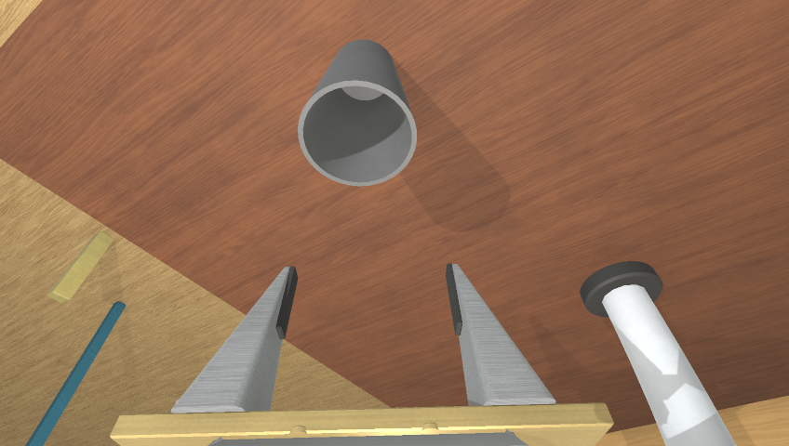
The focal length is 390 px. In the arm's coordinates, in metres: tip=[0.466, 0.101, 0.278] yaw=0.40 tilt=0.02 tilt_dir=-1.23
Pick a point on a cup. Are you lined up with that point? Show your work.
Cup: at (358, 118)
Where the gripper would land: (377, 78)
Offset right in the image ≈ -0.014 m
Offset up in the image ≈ -0.020 m
Image right, in the arm's axes = (cos(yaw), sin(yaw)) = (cos(0.40), sin(0.40)) = (0.921, 0.389)
Image up, in the arm's axes = (-sin(yaw), cos(yaw)) = (-0.389, 0.921)
Move = offset right × image right + offset up × image up = -0.014 × (0.921, 0.389) + (-0.020) × (-0.389, 0.921) = (-0.005, -0.024) m
Target = tip + move = (0.466, 0.101) + (-0.005, -0.024) = (0.461, 0.077) m
Distance to move = √((-0.005)² + (-0.024)²) = 0.025 m
Lined up (within 0.02 m)? 0.025 ≥ 0.02, so no
